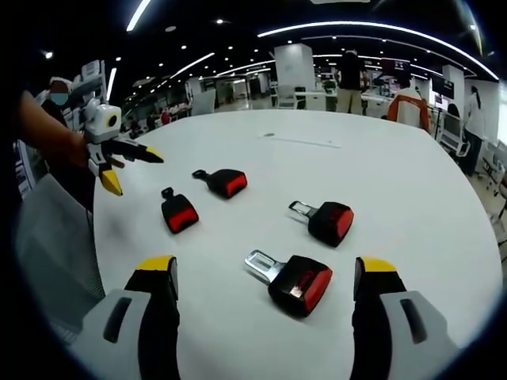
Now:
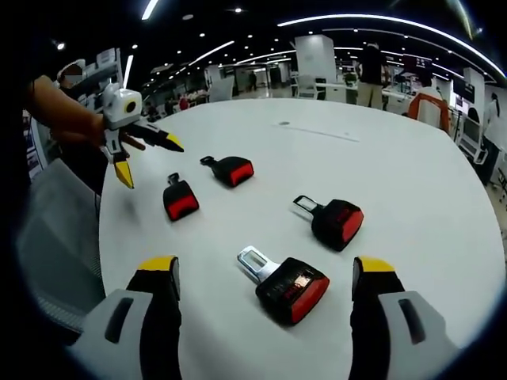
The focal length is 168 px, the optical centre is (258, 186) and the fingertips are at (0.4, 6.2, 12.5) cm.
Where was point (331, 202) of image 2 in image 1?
[323, 204]
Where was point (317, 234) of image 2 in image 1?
[314, 234]
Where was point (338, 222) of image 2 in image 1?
[332, 220]
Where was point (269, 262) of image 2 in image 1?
[276, 263]
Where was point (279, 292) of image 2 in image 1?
[290, 286]
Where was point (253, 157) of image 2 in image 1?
[245, 169]
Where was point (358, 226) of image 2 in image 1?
[350, 223]
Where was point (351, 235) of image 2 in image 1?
[344, 231]
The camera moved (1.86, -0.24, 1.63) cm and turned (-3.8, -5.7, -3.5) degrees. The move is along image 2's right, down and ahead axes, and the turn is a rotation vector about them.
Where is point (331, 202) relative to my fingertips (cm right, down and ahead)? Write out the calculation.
Same point in image 1: (323, 204)
Lens distortion: too large to triangulate
Depth by eye ≈ 18.1 cm
Right of the camera ≈ 8.4 cm
Down from the camera ≈ 1.9 cm
From the fingertips = (right, down, depth) - fingertips = (8.4, 1.9, 18.1) - (0.4, 6.2, 12.5) = (8.0, -4.3, 5.6) cm
Between the fingers? no
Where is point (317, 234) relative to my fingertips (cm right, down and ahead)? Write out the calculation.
Same point in image 1: (314, 234)
Lens distortion: small
With the camera's turn undone = (314, 234) rotated by (3.8, 5.7, 3.5) degrees = (329, 228)
Disparity in x = 329 - 317 = 12 px
Pixels from centre = 329 - 258 = 71 px
Depth = (focal length × move right - pixels from centre × move ahead) / disparity = (168 × 1.86 - 71 × 1.63) / 12 = (312.48 - 115.73) / 12 = 196.75 / 12 = 16.4 cm
Right of the camera ≈ 6.1 cm
Down from the camera ≈ 5.1 cm
From the fingertips = (right, down, depth) - fingertips = (6.1, 5.1, 16.4) - (0.4, 6.2, 12.5) = (5.7, -1.1, 3.9) cm
Between the fingers? no
